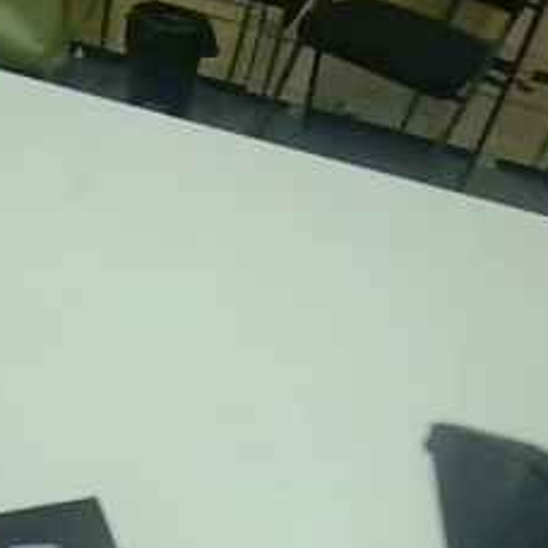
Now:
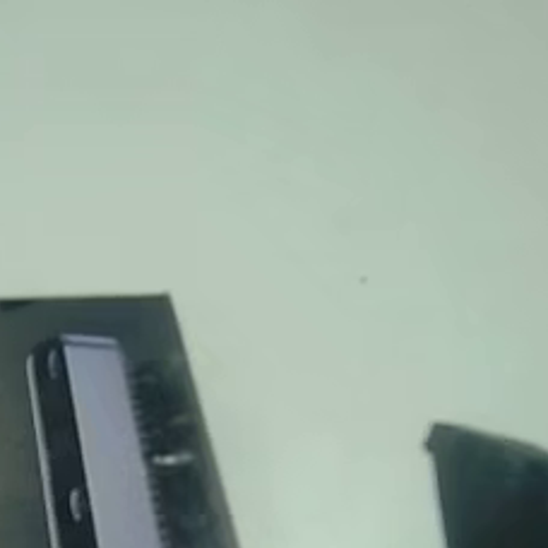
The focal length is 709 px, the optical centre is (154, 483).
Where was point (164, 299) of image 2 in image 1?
[93, 501]
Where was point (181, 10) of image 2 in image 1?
[74, 235]
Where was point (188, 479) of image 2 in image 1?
out of view
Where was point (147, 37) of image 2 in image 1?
[49, 261]
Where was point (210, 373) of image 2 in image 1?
out of view
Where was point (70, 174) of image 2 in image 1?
out of view
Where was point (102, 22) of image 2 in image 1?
[8, 252]
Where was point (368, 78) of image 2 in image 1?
[237, 276]
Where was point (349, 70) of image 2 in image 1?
[220, 272]
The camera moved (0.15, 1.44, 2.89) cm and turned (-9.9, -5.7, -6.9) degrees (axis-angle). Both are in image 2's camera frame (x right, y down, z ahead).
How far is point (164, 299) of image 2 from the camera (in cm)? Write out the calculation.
Same point in image 1: (93, 501)
Lens distortion: small
Corrected for the turn = (93, 501) rotated by (9.9, 5.7, 6.9) degrees = (169, 375)
Shift in y = 375 − 299 = 76 px
Pixels from centre = 375 − 483 = -108 px
Depth = (focal length × move down − pixels from centre × move ahead) ÷ shift = (709 × 1.44 − (-108) × 2.89) ÷ 76 = (1020.96 − (-312.12)) ÷ 76 = 1333.08 ÷ 76 = 17.5 cm
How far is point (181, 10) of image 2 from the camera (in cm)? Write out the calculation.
Same point in image 1: (74, 235)
Lens distortion: small
Corrected for the turn = (74, 235) rotated by (9.9, 5.7, 6.9) degrees = (182, 84)
Shift in y = 84 − 10 = 74 px
Pixels from centre = 84 − 483 = -399 px
Depth = (focal length × move down − pixels from centre × move ahead) ÷ shift = (709 × 1.44 − (-399) × 2.89) ÷ 74 = (1020.96 − (-1153.11)) ÷ 74 = 2174.07 ÷ 74 = 29.4 cm
